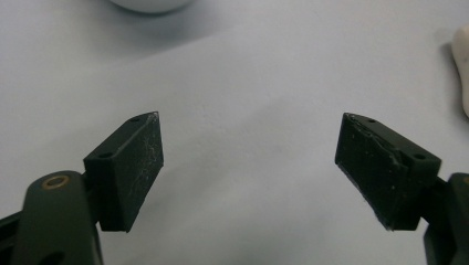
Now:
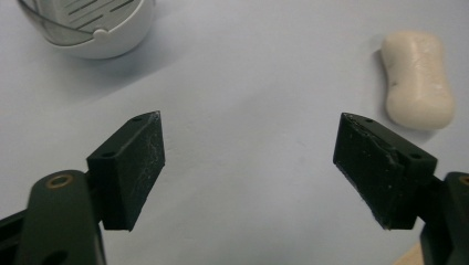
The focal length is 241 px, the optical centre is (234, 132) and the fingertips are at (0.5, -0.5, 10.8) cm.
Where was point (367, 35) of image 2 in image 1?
[433, 27]
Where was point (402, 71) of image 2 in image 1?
out of view
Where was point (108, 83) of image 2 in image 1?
[145, 45]
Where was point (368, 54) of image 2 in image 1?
[436, 47]
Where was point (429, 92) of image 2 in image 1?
out of view
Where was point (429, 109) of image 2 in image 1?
out of view
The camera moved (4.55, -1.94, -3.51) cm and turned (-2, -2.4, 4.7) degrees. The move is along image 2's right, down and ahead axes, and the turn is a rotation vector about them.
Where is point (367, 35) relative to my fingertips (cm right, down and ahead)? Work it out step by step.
Match in image 1: (433, 27)
Lens distortion: small
With the camera's turn undone = (433, 27) rotated by (2, 2.4, -4.7) degrees = (444, -5)
Shift in x = 444 − 367 = 77 px
Pixels from centre = 444 − 234 = 210 px
Depth = (focal length × move right − pixels from centre × move ahead) / shift = (241 × 4.55 − 210 × (-3.51)) / 77 = (1096.55 − (-737.1)) / 77 = 1833.65 / 77 = 23.8 cm
Right of the camera = (x − centre x) × depth / focal length = (367 − 234) × 23.8 / 241 = 13.1 cm
Down from the camera = (y − centre y) × depth / focal length = (35 − 132) × 23.8 / 241 = -9.6 cm
Offset = (right, down, depth) − fingertips = (13.1, -9.6, 23.8) − (0.5, -0.5, 10.8) = (12.6, -9.1, 13.0) cm
Between the fingers? no
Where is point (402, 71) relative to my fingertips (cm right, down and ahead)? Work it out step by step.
Match in image 1: out of view, so can't triangulate
Depth by eye ≈ 20.2 cm
Right of the camera = (x − centre x) × depth / focal length = (402 − 234) × 20.2 / 241 = 14.1 cm
Down from the camera = (y − centre y) × depth / focal length = (71 − 132) × 20.2 / 241 = -5.1 cm
Offset = (right, down, depth) − fingertips = (14.1, -5.1, 20.2) − (0.5, -0.5, 10.8) = (13.6, -4.6, 9.4) cm
Between the fingers? no
